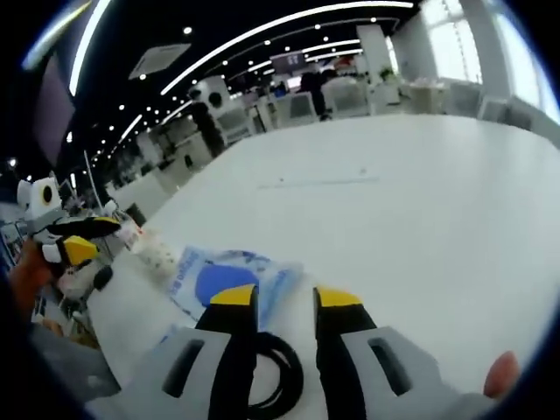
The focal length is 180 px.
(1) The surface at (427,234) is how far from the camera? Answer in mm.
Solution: The surface at (427,234) sits about 205 millimeters away.
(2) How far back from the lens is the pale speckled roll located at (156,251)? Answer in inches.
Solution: Depth: 10.9 inches.
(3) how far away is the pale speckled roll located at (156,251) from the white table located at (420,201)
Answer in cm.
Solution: About 48.1 centimeters, straight-line.
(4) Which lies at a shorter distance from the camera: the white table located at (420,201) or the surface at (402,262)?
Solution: The surface at (402,262), by the look of it.
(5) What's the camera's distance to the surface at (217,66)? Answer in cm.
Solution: Approximately 393.2 centimeters.
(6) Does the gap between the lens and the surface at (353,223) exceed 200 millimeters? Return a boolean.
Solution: true
